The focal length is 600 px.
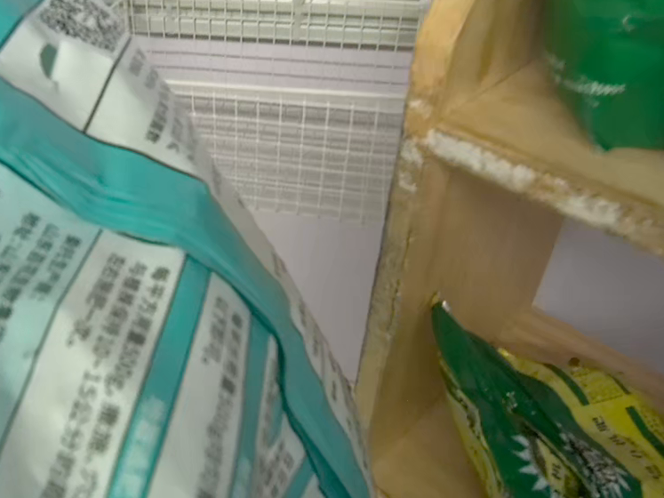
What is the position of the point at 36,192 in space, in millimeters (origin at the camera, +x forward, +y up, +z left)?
(85, 8, 46)

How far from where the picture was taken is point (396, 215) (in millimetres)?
271

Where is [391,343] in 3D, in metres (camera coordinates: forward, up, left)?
(0.313, -0.042, -0.024)

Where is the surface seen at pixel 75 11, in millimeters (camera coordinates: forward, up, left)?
(110, 45, 52)

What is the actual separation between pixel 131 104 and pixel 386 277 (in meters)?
0.194

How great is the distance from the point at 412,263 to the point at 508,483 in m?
0.087

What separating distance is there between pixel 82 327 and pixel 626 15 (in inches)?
7.32

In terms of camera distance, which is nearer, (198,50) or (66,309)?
(66,309)

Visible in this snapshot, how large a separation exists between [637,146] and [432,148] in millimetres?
62

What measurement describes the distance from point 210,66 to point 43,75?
1.392 feet

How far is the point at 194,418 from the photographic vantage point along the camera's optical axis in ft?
0.272

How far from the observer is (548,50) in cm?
23.8

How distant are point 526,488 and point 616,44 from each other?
0.151 m

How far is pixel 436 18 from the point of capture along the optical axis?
226mm

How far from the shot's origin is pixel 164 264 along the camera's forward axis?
9.4 centimetres

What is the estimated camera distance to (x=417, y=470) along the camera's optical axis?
1.253ft

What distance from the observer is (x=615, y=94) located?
0.216 m

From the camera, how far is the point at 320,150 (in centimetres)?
54.5

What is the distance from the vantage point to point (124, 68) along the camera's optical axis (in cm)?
11.4

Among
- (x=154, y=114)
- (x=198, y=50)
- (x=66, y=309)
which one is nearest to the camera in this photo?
(x=66, y=309)

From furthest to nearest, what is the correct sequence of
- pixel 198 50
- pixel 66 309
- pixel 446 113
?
pixel 198 50, pixel 446 113, pixel 66 309

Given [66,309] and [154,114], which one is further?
[154,114]
